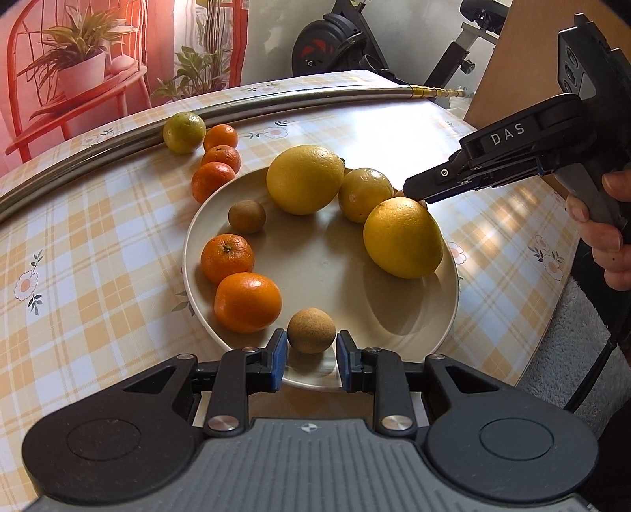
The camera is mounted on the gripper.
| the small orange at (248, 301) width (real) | 38 mm |
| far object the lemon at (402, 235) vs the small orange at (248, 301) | the lemon |
